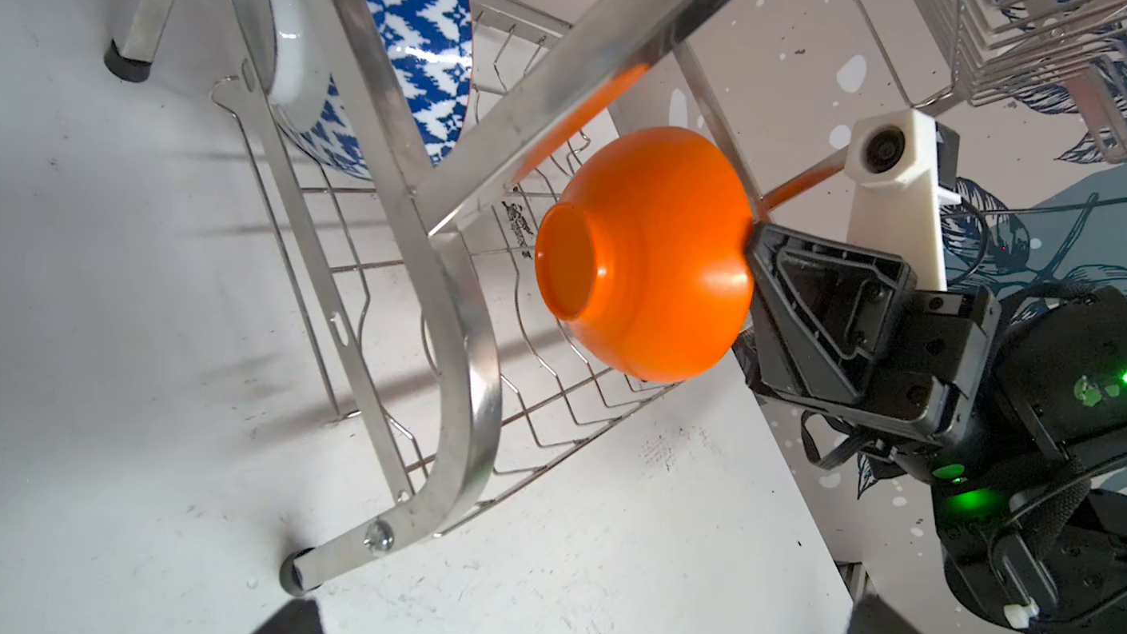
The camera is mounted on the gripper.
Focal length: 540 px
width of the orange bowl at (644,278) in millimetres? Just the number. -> 91
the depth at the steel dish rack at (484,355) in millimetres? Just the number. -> 138
